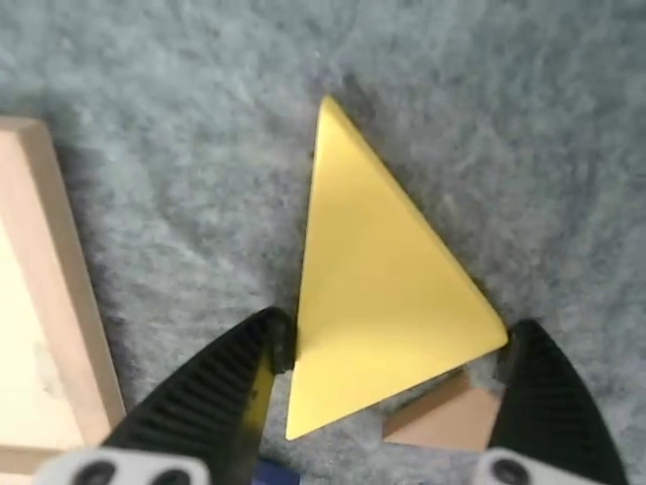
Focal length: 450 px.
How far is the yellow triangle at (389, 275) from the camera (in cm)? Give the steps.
Real size ≈ 3.9 cm
Edge pixels: (303, 267), (473, 284)
Size in the image = √((473 − 303)² + (284 − 267)²) = 171 px
Depth = focal length × real size ÷ size in the image = 450 × 3.9 ÷ 171 = 10.3 cm
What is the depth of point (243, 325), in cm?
10.7
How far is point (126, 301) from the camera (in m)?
0.117
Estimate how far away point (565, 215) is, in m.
0.099
